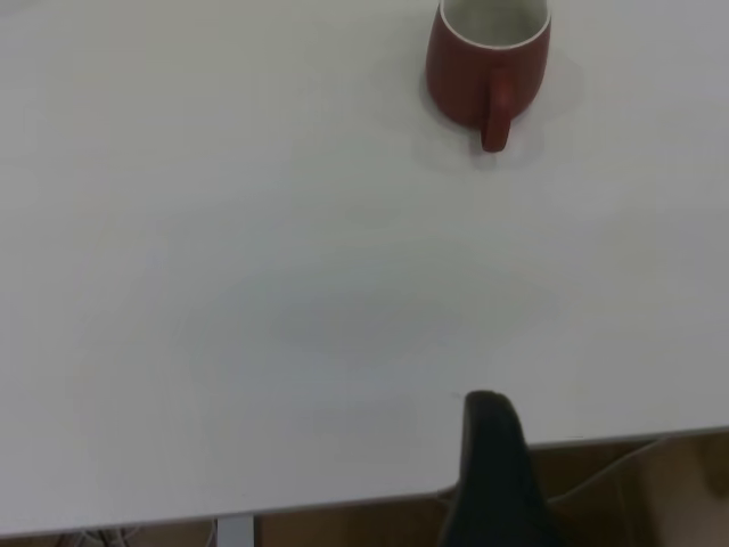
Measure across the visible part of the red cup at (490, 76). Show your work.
True size ≈ 9.2 cm
Endpoints: (426, 76), (543, 76)
Size in pixels = 543 - 426 = 117 px
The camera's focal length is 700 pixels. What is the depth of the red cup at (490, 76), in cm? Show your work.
Distance from the camera = focal length · true size / size in pixels = 700 · 9.2 / 117 = 55.0 cm
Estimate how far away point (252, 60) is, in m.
0.596
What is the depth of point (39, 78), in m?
0.590
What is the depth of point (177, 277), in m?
0.517
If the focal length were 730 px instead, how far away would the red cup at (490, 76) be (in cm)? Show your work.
Distance from the camera = focal length · true size / size in pixels = 730 · 9.2 / 117 = 57.4 cm
